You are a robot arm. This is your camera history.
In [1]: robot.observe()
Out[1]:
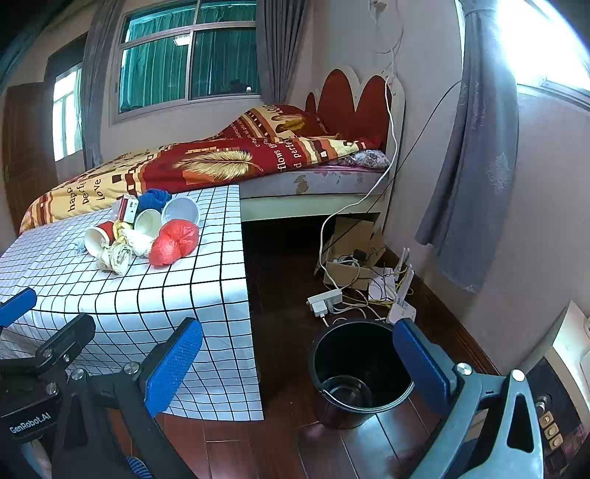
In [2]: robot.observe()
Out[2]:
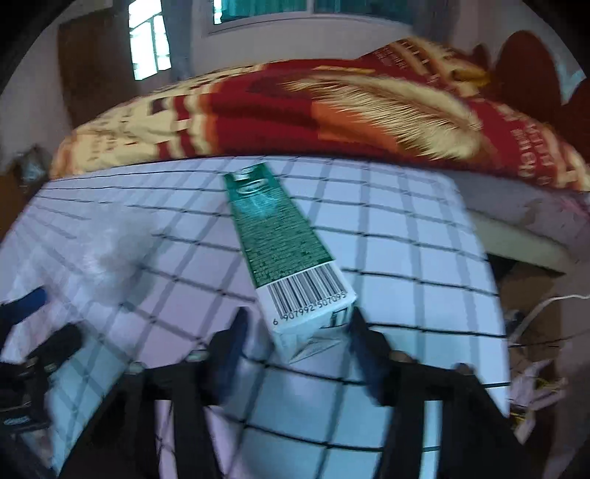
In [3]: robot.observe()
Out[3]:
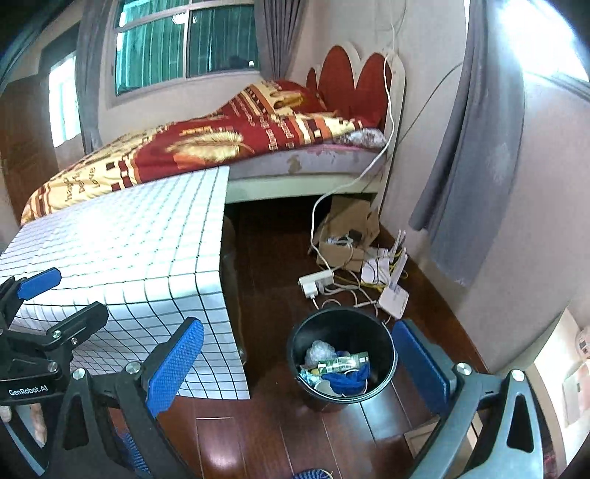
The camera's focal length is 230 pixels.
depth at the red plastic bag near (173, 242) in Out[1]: 33.6 cm
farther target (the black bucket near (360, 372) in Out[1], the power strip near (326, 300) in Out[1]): the power strip
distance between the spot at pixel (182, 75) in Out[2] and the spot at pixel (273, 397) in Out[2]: 212.3 cm
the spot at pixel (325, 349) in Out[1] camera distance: 50.9 cm
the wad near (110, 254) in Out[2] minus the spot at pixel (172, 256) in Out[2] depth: -5.1 cm
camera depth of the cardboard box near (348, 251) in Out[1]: 114.5 cm
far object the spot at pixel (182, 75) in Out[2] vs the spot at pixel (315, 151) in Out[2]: the spot at pixel (182, 75) in Out[2]
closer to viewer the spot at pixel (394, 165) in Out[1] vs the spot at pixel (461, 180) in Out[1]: the spot at pixel (461, 180) in Out[1]
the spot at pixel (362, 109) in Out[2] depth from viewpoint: 24.4 cm
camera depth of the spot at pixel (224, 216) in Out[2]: 20.6 cm
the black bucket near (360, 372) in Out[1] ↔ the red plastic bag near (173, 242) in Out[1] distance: 59.4 cm
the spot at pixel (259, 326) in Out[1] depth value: 77.9 cm
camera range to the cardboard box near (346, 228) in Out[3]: 112.5 cm
